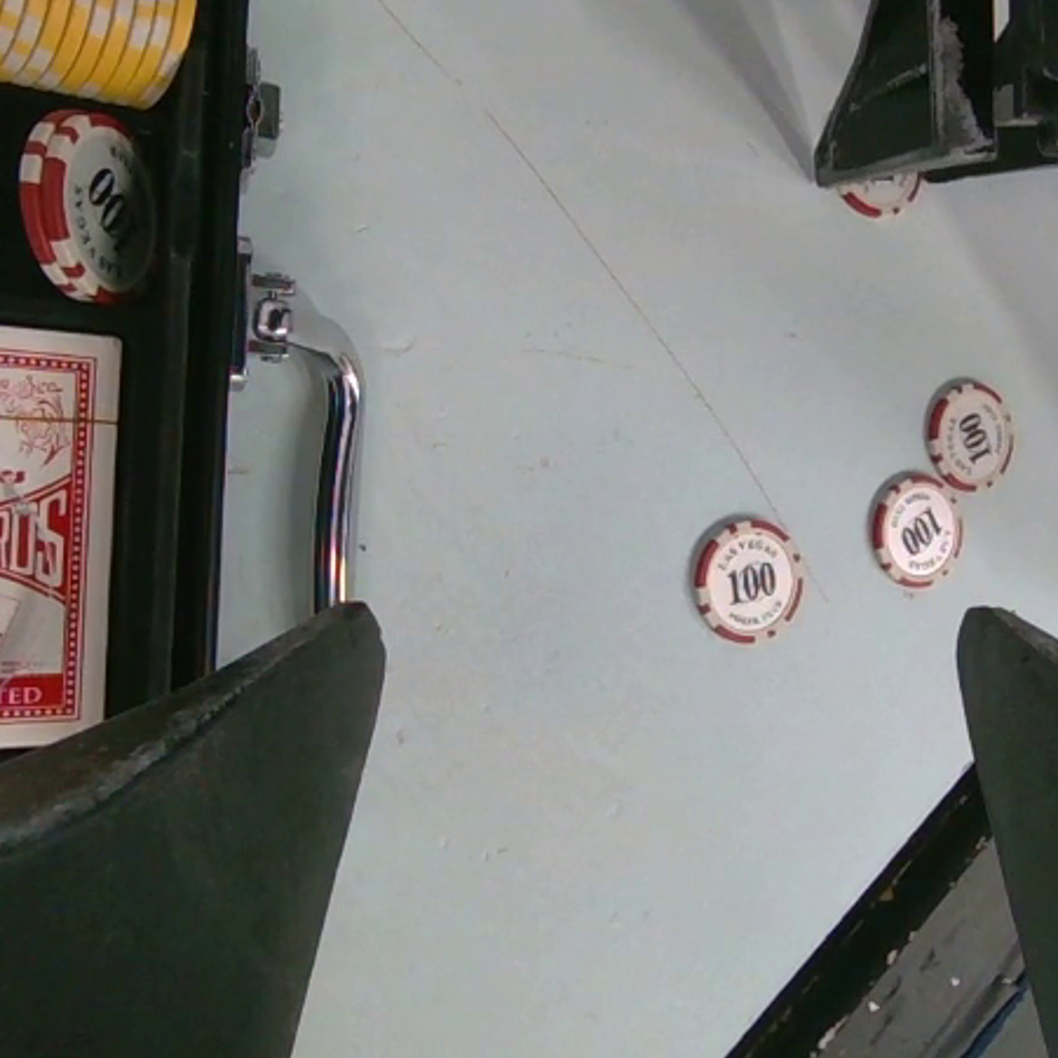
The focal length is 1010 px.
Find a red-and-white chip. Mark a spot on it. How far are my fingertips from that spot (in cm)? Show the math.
Where the fingertips would meet: pixel (659, 627), depth: about 14.9 cm
Red-and-white chip: pixel (747, 585), depth: about 32.9 cm
Ahead = object depth - fingertip depth = 32.9 - 14.9 = 18.0 cm
Right of the fingertips: about 2.6 cm
Down from the fingertips: about 0.8 cm
Straight-line distance = sqrt(ahead^2 + right^2 + down^2) = sqrt(18.0^2 + 2.6^2 + 0.8^2) = 18.2 cm
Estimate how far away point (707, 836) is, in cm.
32.6
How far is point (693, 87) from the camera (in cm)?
31.7
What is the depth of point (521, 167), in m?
0.291
